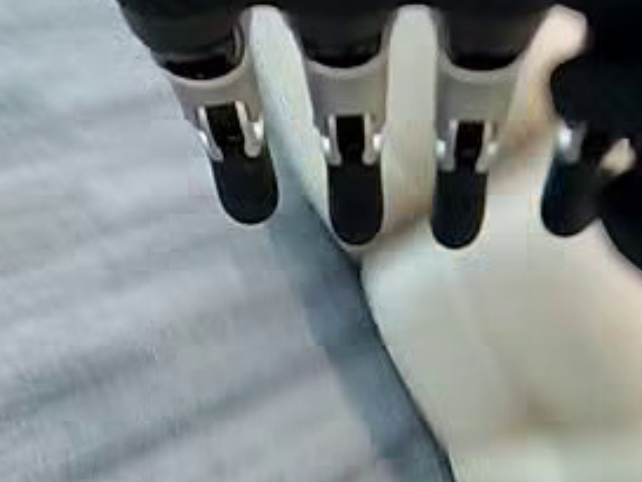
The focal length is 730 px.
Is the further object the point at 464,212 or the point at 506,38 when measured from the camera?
the point at 464,212

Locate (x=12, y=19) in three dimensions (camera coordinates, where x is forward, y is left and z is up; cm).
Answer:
(75.9, 26.4, 18.9)

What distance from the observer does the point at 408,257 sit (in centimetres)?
66.2

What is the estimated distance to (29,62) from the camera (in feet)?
2.450

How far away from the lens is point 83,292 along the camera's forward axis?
68.0 cm

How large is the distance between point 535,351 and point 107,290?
373 millimetres

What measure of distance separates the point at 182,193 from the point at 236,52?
0.617m

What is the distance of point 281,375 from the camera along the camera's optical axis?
694 mm

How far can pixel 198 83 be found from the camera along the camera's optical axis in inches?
5.57

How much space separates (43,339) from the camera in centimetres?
65.7

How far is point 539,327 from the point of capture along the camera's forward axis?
0.528 metres

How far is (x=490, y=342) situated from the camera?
1.933 ft

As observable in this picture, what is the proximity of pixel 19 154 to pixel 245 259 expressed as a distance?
0.202 m

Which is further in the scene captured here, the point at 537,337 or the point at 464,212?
the point at 537,337

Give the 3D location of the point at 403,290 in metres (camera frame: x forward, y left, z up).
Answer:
(0.678, -0.075, -0.045)

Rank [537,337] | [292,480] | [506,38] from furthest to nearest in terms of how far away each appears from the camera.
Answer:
[292,480] > [537,337] > [506,38]

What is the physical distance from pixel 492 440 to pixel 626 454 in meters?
0.167

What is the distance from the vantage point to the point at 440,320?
64.0 centimetres

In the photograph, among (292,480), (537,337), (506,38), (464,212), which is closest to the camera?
(506,38)

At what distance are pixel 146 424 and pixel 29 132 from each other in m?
0.274

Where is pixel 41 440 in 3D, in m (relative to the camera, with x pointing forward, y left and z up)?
(0.628, 0.220, -0.163)

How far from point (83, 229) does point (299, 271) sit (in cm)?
18.7
